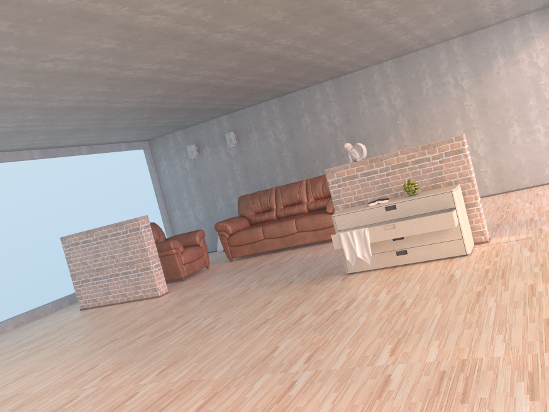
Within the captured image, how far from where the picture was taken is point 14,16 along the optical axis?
3415 mm

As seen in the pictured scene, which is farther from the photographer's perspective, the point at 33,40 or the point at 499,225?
the point at 499,225

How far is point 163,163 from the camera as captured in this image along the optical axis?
11.1m

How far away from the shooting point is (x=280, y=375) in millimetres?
3189

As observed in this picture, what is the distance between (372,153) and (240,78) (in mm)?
3074

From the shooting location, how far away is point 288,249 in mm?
8518

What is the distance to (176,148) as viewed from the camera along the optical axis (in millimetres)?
10944

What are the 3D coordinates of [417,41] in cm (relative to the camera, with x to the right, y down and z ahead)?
(203, -233, 799)

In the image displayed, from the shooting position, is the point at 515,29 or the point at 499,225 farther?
the point at 515,29

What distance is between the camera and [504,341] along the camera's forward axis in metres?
2.88

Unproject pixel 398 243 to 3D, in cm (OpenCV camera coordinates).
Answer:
(116, 35, 525)

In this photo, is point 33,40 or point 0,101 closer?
point 33,40

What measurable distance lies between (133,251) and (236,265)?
1.71m

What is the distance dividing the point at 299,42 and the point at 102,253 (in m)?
3.73

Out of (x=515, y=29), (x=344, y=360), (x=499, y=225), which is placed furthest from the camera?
(x=515, y=29)

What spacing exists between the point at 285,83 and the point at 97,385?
5880 mm

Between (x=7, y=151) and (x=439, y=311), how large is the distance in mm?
6882

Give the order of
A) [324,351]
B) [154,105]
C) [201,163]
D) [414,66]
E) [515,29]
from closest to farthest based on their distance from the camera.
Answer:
[324,351]
[154,105]
[515,29]
[414,66]
[201,163]

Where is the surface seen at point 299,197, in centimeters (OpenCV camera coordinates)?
(39, -13, 890)

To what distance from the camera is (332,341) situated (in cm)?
356

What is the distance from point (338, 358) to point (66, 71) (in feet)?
11.3

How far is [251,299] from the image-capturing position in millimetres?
5527

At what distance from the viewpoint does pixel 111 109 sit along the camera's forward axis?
7072 millimetres
